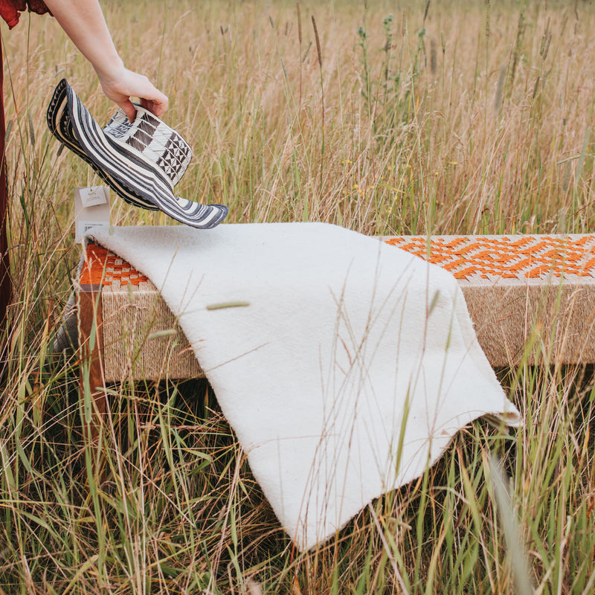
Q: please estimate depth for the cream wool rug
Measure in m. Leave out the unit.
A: 1.78
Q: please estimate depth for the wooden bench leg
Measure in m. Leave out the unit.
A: 1.66
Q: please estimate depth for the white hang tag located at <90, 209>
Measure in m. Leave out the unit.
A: 2.05
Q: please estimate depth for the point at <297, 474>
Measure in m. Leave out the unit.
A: 1.70
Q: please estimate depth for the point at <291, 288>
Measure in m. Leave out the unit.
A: 1.79
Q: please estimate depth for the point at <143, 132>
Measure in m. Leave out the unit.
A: 1.93
